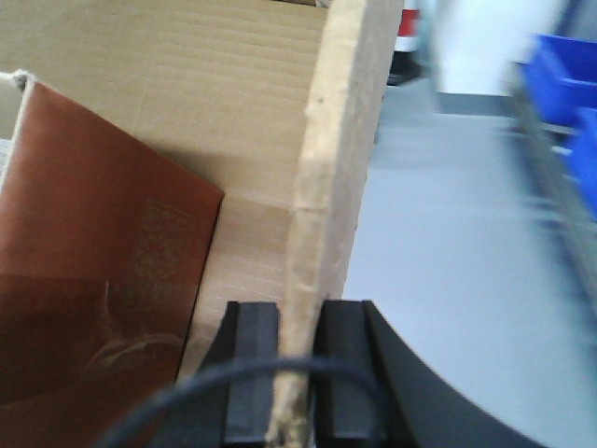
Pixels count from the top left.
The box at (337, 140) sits 9 centimeters from the camera.
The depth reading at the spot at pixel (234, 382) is 8 centimeters.
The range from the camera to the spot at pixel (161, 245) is 24 centimeters.
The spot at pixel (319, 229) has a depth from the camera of 9 centimeters.
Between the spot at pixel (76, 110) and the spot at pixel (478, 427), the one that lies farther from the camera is the spot at pixel (76, 110).
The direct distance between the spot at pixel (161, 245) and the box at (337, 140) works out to 18 centimeters.
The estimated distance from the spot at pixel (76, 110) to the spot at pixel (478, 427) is 16 centimeters.
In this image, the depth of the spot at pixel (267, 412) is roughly 8 centimeters.
